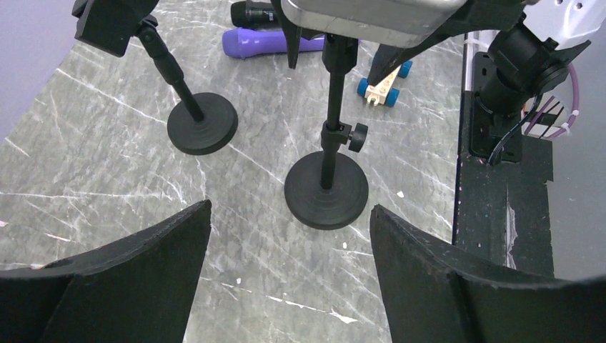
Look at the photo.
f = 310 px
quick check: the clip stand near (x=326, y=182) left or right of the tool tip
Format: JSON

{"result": "right"}

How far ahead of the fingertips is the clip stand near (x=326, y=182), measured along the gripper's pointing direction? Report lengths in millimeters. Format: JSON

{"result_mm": 162}

